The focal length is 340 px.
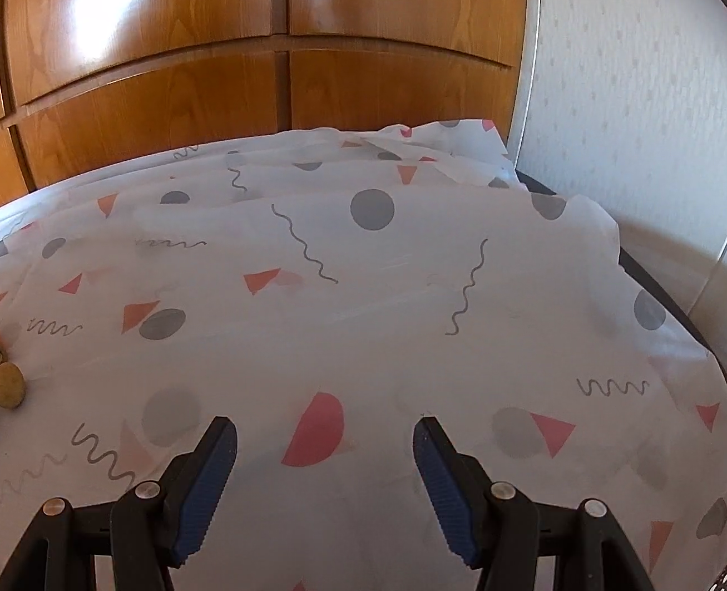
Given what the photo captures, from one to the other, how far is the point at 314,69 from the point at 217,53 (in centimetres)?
12.6

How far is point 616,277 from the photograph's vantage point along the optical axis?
8.23 inches

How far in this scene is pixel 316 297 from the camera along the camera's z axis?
0.666 feet

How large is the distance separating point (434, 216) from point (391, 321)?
0.290 ft

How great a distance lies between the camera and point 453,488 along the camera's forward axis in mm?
76

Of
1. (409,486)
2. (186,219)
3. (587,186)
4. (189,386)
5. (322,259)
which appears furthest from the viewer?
(587,186)

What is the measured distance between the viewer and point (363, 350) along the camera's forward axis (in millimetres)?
173

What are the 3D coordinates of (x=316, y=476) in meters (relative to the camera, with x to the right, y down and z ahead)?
(-0.017, 0.070, 0.119)

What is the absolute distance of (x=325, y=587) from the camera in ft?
0.278

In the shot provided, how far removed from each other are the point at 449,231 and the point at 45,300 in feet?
1.028

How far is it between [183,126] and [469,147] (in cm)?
35.9

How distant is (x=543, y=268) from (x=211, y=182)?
11.57 inches

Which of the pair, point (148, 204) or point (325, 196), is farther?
point (148, 204)

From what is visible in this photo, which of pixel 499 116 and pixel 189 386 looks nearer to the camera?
pixel 189 386

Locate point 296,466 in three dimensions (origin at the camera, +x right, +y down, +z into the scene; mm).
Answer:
(-25, 68, 122)

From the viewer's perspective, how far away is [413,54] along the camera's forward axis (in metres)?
0.395

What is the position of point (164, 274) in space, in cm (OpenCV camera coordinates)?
(-13.9, -1.8, 21.2)

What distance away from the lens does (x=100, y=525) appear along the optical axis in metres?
0.049

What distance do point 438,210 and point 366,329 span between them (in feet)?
0.346

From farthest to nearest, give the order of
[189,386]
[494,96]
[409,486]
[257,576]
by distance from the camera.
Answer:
[494,96]
[189,386]
[409,486]
[257,576]

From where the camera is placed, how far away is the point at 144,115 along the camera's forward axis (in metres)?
0.325

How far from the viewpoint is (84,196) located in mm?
297

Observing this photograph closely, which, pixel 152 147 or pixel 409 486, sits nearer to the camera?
pixel 409 486
